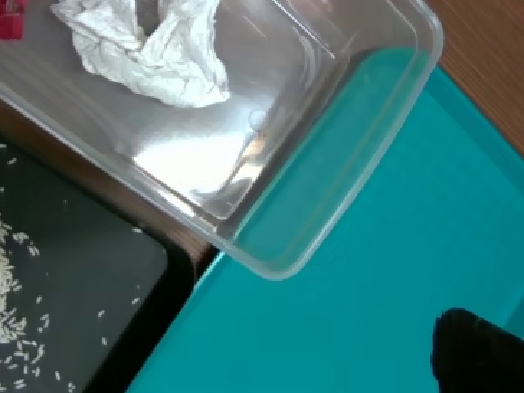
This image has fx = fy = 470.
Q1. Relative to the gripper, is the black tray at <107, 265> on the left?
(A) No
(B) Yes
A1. (B)

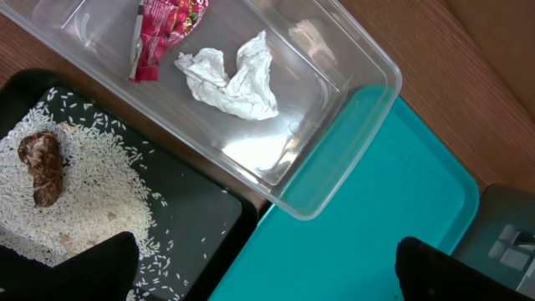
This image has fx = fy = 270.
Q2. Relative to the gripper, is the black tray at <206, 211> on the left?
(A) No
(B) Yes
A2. (B)

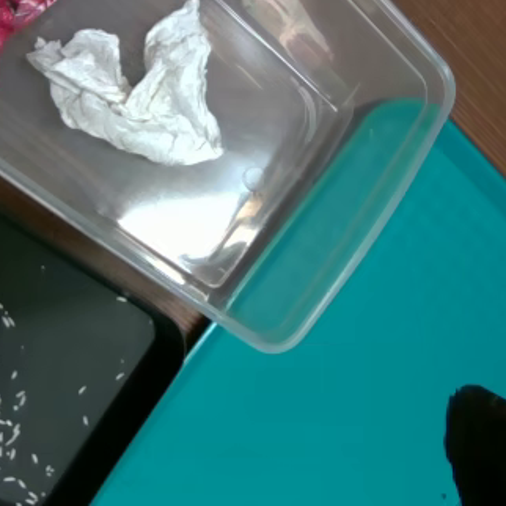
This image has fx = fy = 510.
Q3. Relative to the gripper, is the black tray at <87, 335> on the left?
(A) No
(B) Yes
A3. (B)

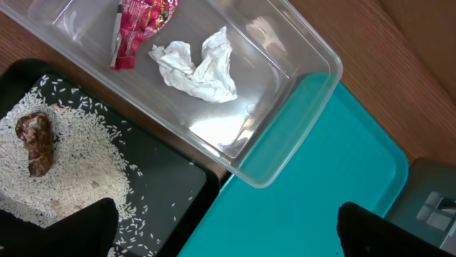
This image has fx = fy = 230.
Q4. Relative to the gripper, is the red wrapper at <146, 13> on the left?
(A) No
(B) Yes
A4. (B)

